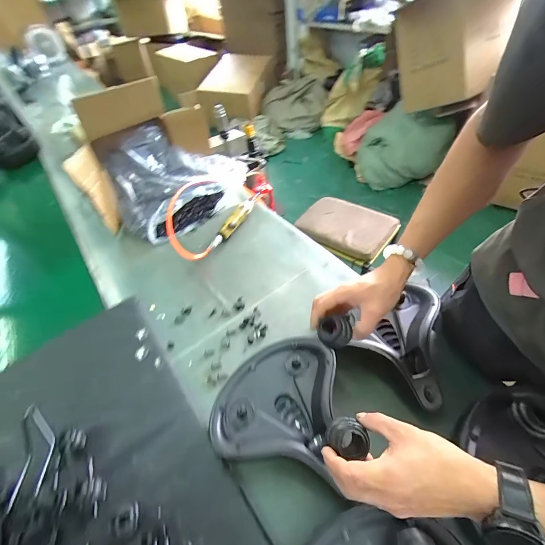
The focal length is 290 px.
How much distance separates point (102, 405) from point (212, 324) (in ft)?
0.82

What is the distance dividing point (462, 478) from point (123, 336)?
611mm

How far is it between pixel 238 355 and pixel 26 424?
37.0cm

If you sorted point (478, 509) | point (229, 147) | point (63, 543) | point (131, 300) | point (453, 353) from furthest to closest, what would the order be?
point (229, 147), point (131, 300), point (453, 353), point (63, 543), point (478, 509)

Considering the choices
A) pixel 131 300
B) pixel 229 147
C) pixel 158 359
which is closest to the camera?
pixel 158 359

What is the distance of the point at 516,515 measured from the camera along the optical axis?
230 millimetres

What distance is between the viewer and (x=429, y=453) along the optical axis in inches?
10.88

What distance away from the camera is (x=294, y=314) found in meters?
0.66

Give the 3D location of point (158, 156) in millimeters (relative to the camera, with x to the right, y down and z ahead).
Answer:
(-355, -360, 889)

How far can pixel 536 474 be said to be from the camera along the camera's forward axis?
396 mm

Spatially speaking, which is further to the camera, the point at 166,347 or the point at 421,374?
the point at 166,347

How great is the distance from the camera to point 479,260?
460mm

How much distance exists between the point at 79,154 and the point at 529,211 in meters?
0.94

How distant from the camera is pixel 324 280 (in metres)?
0.71

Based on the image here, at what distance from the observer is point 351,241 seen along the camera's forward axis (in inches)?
41.43

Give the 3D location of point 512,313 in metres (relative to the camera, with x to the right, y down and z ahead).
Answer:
(0.341, 0.058, 0.406)

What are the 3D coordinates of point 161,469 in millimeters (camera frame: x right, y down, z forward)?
(-183, 323, 469)

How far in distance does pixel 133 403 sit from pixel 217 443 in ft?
0.69

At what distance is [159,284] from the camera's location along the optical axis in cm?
74.6

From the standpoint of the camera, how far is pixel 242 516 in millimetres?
426

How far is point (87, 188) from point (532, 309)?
3.153 feet

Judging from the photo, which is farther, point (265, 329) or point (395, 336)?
point (265, 329)

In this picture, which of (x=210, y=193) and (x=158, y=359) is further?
(x=210, y=193)
